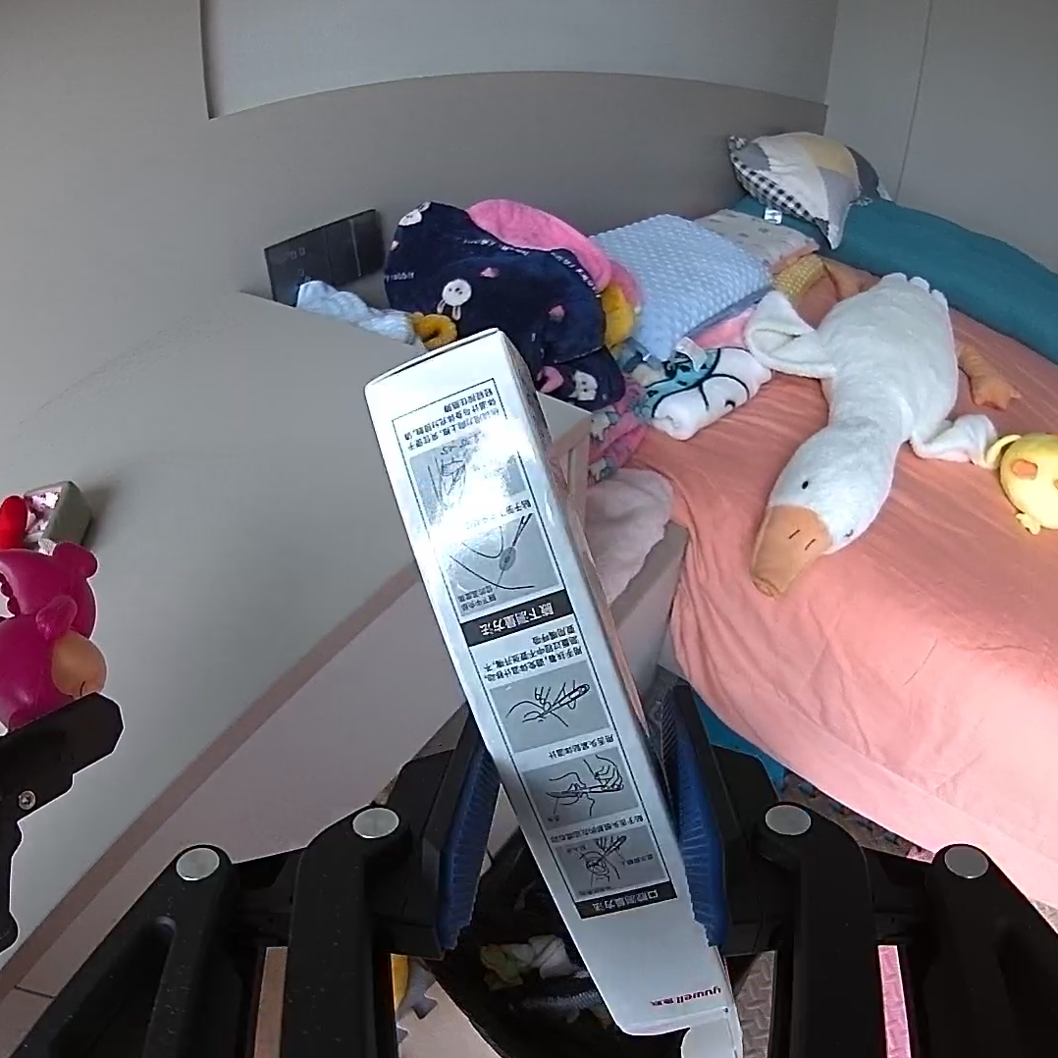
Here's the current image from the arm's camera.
Question: I'm about to grab the thermometer box. How wide is it? A rough figure will do.
Answer: 3 cm wide.

Question: I need to know which is nearer the camera, the thermometer box or the pink sheet at pixel 1054,666.
Answer: The thermometer box.

Question: Estimate depth: the yellow plush at pixel 1049,480. A rough figure will do.
Answer: Looks like 74 cm.

Question: Estimate the true distance between the thermometer box at pixel 503,559 and the white goose plush at pixel 885,356. A rough figure will do.
Answer: Somewhere around 94 cm.

Question: Estimate how far from the lens the white goose plush at pixel 885,356 is. A rough figure will do.
Answer: 83 cm from the camera.

